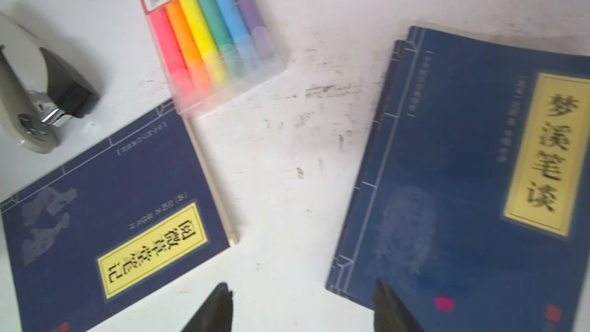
- How far are the gripper fingertips from the stapler? Round it.
- 30 centimeters.
- How far are the gripper fingertips from the book? Round it.
- 15 centimeters.
